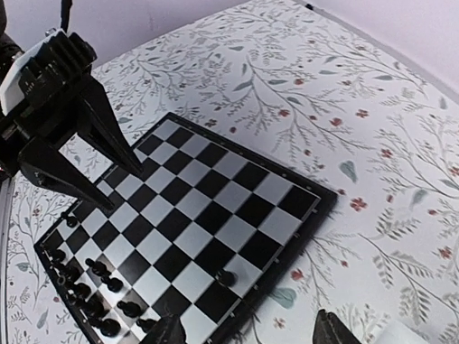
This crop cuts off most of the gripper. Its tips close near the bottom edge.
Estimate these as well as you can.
Along the gripper's pointing direction, the black pawn at (x=109, y=327) lies ahead of the fingertips by 10.6 cm.
The lateral and vertical move bringing the gripper in line with the black pawn at (x=109, y=327) is 13.1 cm left and 16.0 cm down.
